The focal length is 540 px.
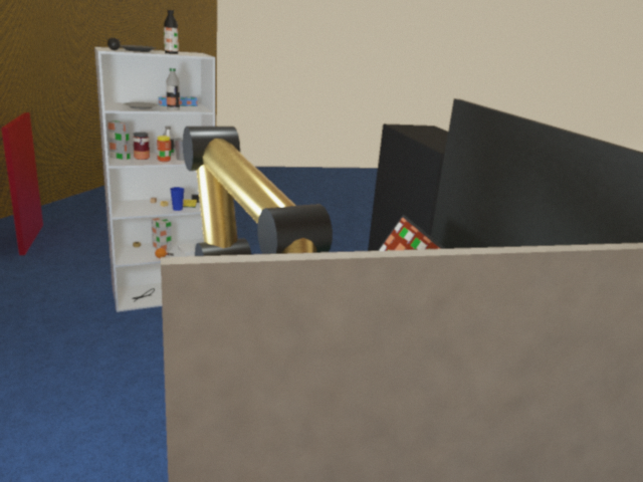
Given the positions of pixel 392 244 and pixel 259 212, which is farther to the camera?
pixel 392 244

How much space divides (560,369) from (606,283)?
0.502 feet

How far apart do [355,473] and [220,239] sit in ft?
2.014

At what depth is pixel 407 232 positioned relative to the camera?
5.172ft

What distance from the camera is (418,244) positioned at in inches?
59.25

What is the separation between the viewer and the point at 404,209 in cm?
254.4

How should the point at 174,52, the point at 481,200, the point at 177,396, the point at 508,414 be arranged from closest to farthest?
the point at 177,396 < the point at 508,414 < the point at 481,200 < the point at 174,52

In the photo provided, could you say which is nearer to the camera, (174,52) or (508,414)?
(508,414)

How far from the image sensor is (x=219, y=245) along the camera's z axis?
4.031ft

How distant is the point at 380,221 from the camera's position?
284.6cm

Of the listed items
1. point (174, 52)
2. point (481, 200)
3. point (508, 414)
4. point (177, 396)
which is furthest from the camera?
point (174, 52)

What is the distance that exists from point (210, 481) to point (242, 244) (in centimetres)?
60.0

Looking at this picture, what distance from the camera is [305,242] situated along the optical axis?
38.35 inches

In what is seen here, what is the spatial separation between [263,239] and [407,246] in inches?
25.11

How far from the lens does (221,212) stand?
1231mm

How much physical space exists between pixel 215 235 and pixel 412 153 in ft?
4.708

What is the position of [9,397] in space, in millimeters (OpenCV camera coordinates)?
(-1261, 631, 2169)

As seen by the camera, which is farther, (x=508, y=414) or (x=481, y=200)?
(x=481, y=200)

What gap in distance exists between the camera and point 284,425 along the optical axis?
2.454ft

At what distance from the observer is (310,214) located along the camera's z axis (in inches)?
39.12

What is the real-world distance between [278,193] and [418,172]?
56.71 inches

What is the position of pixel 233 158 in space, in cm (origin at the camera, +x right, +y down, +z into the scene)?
(-18.9, -17.8, 115.6)

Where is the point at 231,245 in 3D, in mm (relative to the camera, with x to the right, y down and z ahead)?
(-208, 10, 1240)
